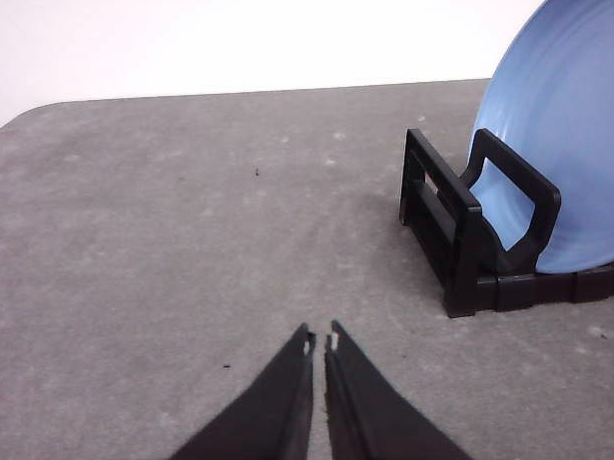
Work out how far the black rack at [467, 237] is from point [309, 154]. [metres] Answer in JSON.
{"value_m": 0.278}
Which one is more distant from the lens: the blue plate at [566, 139] or the black rack at [467, 237]? Answer in JSON.
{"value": "blue plate"}
Camera-to-point [350, 269] range, in metres? Answer in JSON.
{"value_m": 0.328}
depth from camera for point [236, 99]
[metres] Answer in JSON.
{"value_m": 0.676}
Camera-wise, point [253, 429] or point [40, 380], which is closer? Answer in JSON.
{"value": "point [253, 429]"}
Tell me how far into the scene point [354, 278] sits, measured from the camera. [metres] Answer in JSON.
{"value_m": 0.319}
